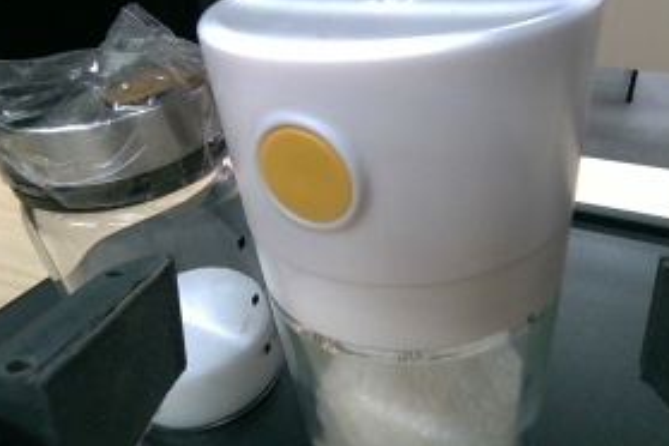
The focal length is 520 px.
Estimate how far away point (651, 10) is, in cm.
123.8
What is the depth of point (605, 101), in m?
1.99
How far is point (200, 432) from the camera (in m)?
0.17
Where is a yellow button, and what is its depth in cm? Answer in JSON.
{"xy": [303, 166], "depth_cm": 6.6}
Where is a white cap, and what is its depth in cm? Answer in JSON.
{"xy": [401, 65], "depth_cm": 5.8}
